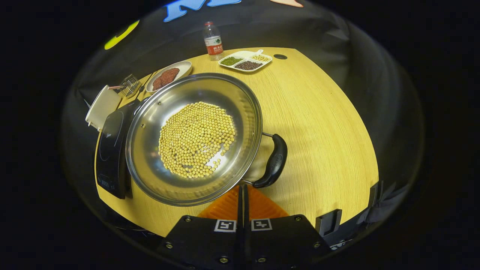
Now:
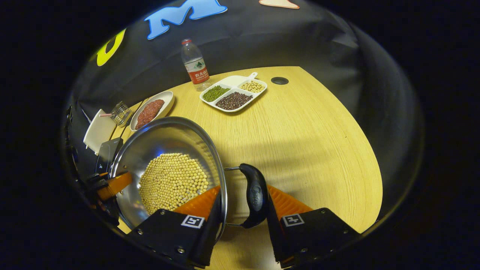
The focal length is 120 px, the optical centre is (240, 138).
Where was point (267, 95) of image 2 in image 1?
[272, 64]
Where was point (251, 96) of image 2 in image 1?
[261, 63]
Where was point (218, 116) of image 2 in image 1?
[237, 74]
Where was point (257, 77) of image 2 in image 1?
[263, 53]
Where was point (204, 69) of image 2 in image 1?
[221, 44]
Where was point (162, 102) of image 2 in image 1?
[177, 69]
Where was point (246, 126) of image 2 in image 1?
[261, 81]
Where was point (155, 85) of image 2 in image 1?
[166, 58]
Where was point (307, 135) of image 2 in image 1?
[304, 88]
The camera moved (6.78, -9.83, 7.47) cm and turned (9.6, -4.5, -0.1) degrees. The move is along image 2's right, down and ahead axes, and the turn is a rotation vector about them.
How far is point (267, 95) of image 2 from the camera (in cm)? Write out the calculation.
Match in image 1: (272, 64)
Lens distortion: too large to triangulate
Depth by eye ≈ 28.0 cm
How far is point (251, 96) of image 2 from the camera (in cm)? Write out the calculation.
Match in image 1: (261, 63)
Lens distortion: too large to triangulate
Depth by eye ≈ 26.7 cm
